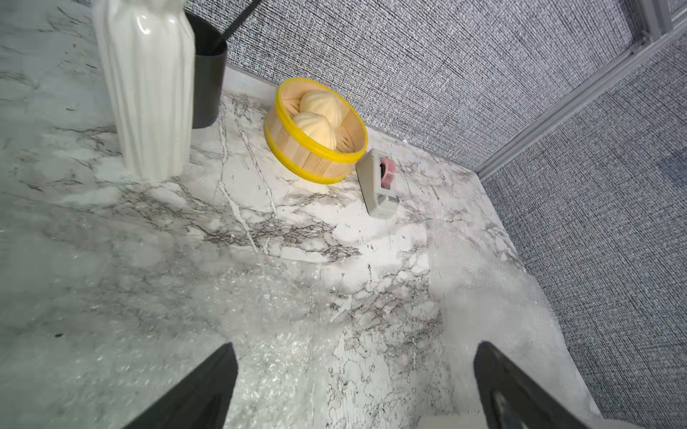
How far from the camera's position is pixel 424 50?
503 mm

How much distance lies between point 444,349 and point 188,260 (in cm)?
36.1

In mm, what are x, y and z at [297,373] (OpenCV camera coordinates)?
(-52, 148, 243)

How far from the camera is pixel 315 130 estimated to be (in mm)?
346

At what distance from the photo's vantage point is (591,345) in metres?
0.568

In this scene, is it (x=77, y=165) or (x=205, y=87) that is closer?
(x=77, y=165)

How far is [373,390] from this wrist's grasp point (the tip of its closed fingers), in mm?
228

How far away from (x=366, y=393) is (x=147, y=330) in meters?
0.223

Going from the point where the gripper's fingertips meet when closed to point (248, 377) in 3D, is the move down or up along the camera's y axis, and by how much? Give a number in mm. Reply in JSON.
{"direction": "down", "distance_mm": 87}

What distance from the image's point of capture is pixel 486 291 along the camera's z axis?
0.500 metres

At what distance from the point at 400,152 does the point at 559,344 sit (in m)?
0.557

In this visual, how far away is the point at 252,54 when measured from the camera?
0.444 m

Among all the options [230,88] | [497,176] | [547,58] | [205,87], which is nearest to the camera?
[205,87]

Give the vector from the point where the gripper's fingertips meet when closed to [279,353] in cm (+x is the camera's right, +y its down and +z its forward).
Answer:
(-7.1, 7.8, 14.7)

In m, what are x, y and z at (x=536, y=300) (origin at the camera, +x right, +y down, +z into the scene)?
(0.471, 0.193, 0.602)

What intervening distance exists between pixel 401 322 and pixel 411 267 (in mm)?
96

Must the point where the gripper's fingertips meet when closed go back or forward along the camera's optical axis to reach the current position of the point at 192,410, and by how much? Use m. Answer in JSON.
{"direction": "back", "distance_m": 0.026}

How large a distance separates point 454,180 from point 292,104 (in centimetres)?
49.9

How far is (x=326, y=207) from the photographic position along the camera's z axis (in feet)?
1.218

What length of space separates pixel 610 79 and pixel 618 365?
2.146 ft

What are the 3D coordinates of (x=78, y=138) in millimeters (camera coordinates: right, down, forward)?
(-272, -76, 241)

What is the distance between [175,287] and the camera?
0.730 feet

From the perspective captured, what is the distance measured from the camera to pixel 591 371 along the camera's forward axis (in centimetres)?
56.0

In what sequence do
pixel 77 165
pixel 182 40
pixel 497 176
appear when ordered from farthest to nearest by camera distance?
pixel 497 176, pixel 77 165, pixel 182 40

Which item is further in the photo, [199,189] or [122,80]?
[199,189]

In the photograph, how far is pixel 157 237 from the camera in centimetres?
23.4

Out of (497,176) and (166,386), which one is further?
(497,176)
